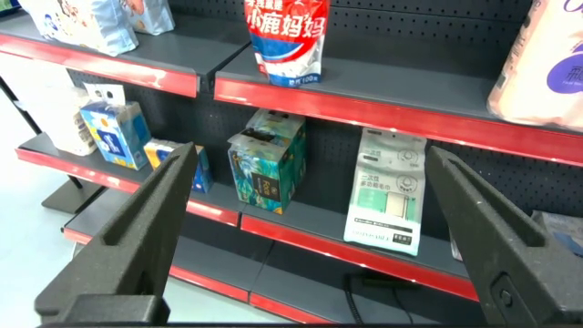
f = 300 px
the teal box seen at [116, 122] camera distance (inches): 30.2
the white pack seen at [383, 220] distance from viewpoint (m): 0.695
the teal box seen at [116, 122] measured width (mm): 155
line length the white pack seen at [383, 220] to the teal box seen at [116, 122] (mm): 716
